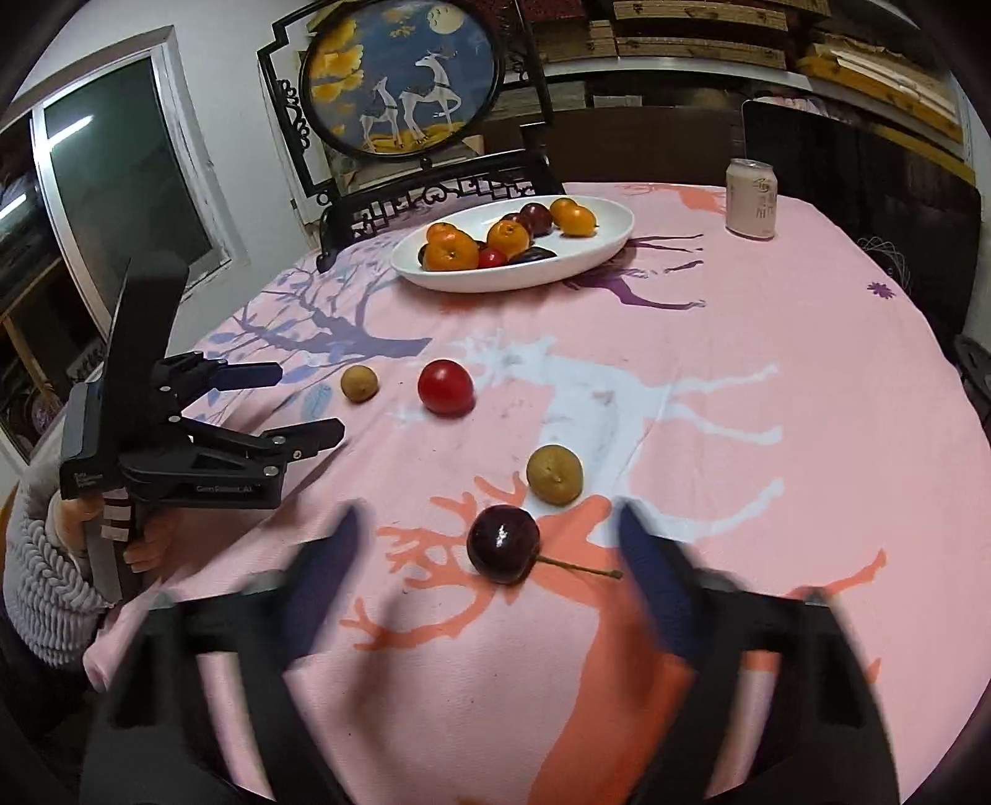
[request] Can you estimate how wide the red tomato actually is in inches? Digits only.
[reply] 1.3
[request] Can you estimate how wide the small yellow fruit at (554,474) actually is in inches? Digits only.
[reply] 1.1
[request] Which is closer to the camera if you compare the dark cherry and the drink can?
[reply] dark cherry
[request] What distance is the red tomato from the camera at in inches? Digits only.
[reply] 8.3
[request] Which lies at the greater depth: the tan round fruit at (359,382) or the white oval plate?
[reply] white oval plate
[request] Estimate how far from the lens the small yellow fruit at (554,474) is. I need it in inches. Digits only.
[reply] 6.2
